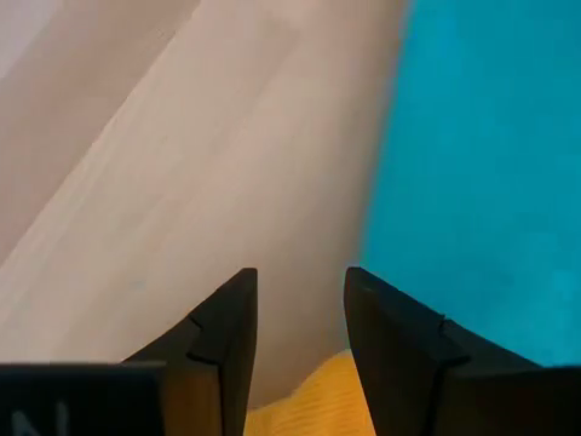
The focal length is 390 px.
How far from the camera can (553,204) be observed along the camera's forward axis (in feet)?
0.575

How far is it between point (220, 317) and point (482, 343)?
0.045m

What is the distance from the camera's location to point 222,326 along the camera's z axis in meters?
0.069

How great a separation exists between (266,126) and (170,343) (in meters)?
0.122

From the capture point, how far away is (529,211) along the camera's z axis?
0.571 feet

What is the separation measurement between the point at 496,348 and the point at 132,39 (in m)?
0.176

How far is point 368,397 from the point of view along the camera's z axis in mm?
87

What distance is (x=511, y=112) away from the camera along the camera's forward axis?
0.180 m

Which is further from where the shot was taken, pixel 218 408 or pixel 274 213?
pixel 274 213

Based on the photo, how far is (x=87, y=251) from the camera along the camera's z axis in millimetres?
151

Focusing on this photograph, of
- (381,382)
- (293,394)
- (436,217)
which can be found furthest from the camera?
(436,217)

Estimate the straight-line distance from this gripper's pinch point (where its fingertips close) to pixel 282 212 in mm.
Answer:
59

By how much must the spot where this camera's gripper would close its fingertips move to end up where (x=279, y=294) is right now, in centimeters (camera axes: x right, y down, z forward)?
(-0.8, 1.1, 4.9)

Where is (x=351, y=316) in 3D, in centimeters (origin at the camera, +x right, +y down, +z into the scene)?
(1.5, 2.4, 9.6)

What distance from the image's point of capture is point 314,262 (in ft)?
0.532

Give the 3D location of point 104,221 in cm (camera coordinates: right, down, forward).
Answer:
(-7.6, 0.1, 15.4)

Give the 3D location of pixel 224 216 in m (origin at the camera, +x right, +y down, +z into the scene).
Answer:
(-0.027, -0.001, 0.160)

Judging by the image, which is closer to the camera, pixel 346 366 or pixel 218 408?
pixel 218 408

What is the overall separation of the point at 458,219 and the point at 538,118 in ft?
0.199

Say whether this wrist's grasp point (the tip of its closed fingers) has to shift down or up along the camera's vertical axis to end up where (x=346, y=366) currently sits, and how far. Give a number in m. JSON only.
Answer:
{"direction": "down", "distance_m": 0.035}

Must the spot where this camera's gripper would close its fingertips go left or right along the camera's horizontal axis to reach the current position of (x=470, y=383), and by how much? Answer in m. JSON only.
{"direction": "right", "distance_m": 0.021}

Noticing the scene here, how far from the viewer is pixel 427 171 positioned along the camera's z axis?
0.173 metres

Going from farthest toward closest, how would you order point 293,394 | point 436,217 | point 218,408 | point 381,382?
point 436,217 → point 293,394 → point 381,382 → point 218,408

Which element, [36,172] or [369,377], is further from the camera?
[36,172]

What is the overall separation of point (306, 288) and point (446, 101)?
104mm

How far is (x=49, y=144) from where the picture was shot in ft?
0.511

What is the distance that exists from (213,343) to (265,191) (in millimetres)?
106
